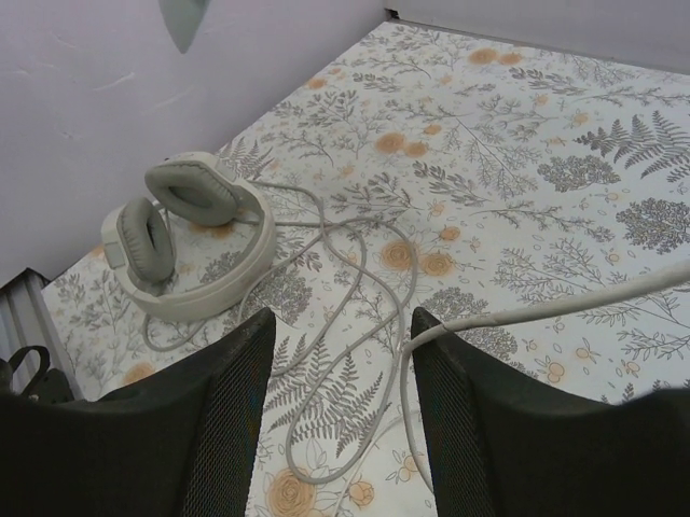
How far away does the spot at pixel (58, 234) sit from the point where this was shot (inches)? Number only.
24.1

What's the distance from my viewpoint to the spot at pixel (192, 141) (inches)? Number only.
26.5

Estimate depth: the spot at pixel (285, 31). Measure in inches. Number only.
27.0

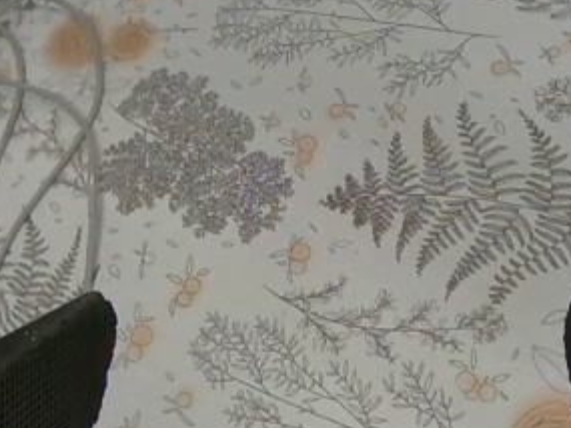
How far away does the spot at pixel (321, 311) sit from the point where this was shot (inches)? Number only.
15.3

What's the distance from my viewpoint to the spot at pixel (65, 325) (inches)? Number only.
5.0

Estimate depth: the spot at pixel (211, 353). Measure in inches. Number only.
15.8

